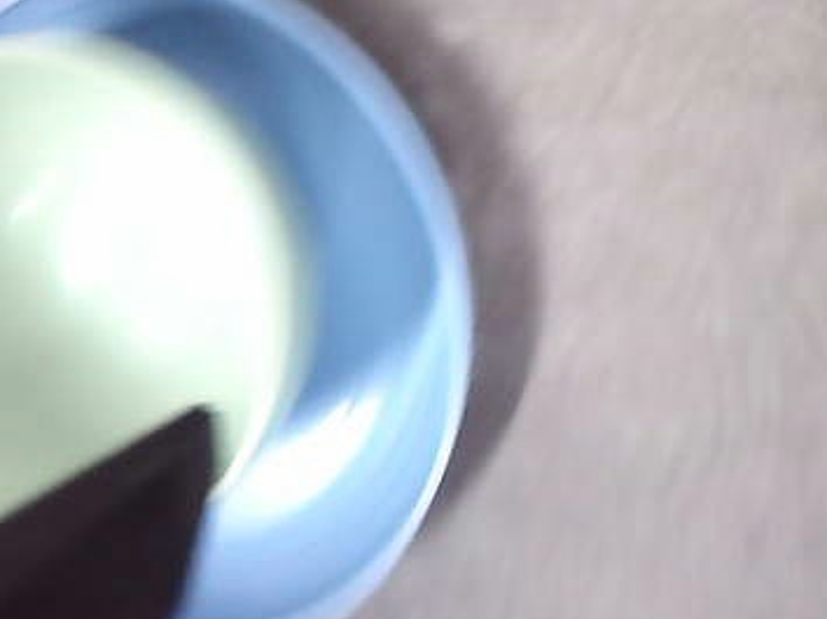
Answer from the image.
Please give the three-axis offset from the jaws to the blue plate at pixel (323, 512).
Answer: 6.2cm to the left; 12.2cm down; 14.0cm forward
